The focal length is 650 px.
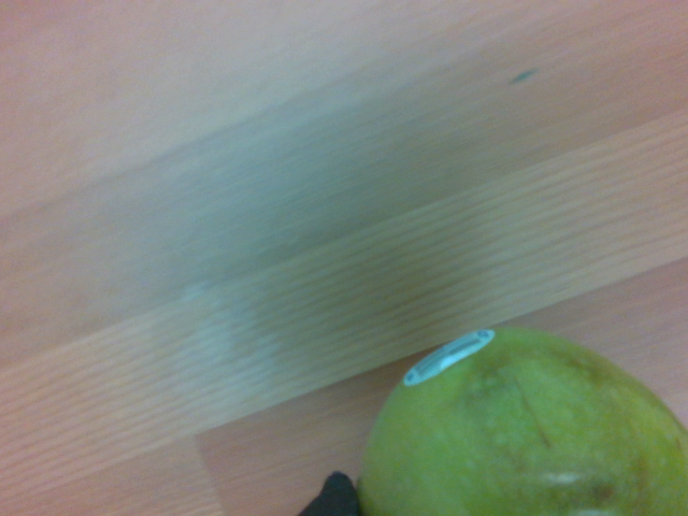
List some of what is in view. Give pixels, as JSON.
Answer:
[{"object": "small white sticker", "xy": [448, 358]}, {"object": "apple", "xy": [527, 429]}]

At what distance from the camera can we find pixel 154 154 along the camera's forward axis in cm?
18.2

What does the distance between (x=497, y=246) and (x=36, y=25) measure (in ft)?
0.456

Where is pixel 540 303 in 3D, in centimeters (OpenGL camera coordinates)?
(5.6, -1.5, -18.7)

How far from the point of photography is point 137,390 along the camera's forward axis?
0.190 m

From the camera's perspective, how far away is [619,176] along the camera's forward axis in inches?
7.20

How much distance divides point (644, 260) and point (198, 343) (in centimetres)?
12.9

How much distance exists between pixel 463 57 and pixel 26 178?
12.5 cm

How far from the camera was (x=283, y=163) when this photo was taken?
0.598ft

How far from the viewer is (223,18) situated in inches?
6.88

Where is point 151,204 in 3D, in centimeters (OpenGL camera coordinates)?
(-5.5, 1.3, -18.4)

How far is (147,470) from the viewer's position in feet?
0.631

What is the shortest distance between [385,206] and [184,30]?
0.072 meters

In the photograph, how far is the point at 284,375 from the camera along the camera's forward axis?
0.190 meters

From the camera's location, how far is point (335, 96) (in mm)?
179
